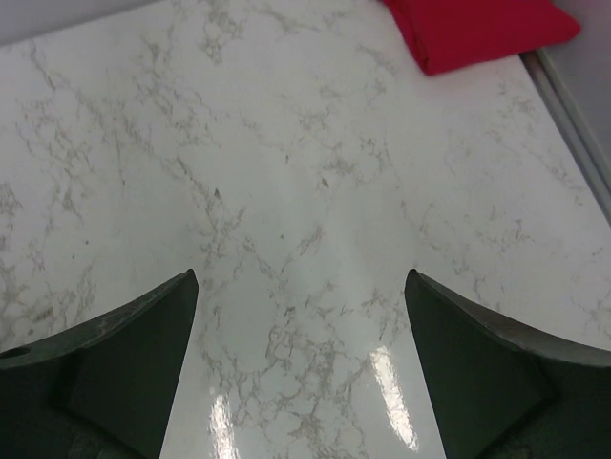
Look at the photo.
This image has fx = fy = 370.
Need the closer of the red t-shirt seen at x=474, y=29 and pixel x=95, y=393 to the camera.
pixel x=95, y=393
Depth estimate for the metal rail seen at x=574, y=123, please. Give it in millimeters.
about 437 millimeters
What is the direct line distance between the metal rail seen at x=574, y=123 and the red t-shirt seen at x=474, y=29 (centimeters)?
about 16 centimeters
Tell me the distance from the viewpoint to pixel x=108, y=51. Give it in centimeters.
about 52 centimeters
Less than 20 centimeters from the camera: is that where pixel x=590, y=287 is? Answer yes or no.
no
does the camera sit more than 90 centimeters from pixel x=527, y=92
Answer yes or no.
no
